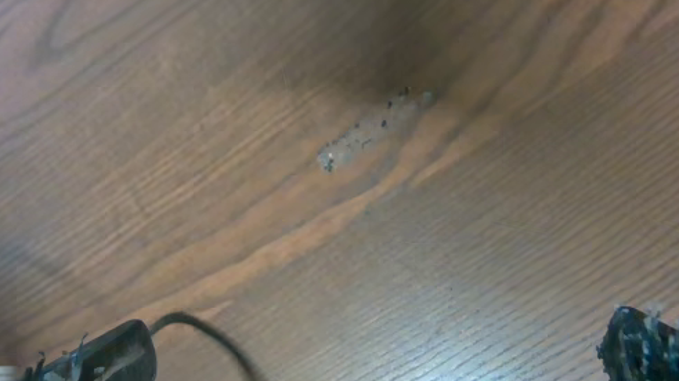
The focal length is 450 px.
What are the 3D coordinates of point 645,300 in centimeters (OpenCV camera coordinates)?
(16.7, 6.0, 23.2)

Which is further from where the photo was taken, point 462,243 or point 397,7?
point 397,7

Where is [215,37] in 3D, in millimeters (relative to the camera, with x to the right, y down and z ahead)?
(-87, -107, 323)

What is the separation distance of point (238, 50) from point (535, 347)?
0.882ft

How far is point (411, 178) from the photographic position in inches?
10.81

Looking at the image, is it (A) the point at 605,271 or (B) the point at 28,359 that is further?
(B) the point at 28,359

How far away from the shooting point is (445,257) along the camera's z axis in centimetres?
26.4

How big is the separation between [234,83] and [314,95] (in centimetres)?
6.0

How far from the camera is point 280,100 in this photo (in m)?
0.30

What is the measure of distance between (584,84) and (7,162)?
0.42 m

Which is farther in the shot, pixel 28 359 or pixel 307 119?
pixel 28 359

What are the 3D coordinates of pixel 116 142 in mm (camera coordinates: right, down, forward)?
(-162, -35, 338)

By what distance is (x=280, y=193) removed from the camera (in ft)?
0.98

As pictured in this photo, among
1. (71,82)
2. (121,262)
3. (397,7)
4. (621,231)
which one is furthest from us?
(71,82)

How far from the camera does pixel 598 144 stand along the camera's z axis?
0.807 ft

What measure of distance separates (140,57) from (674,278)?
373 millimetres

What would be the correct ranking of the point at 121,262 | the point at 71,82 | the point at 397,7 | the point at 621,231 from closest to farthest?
the point at 621,231, the point at 397,7, the point at 121,262, the point at 71,82

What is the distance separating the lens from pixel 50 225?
348mm

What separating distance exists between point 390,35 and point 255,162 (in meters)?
0.12

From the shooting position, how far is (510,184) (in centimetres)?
25.8

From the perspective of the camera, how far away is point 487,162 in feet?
0.86

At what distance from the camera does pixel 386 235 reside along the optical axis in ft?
0.90

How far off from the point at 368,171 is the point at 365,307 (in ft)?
0.28
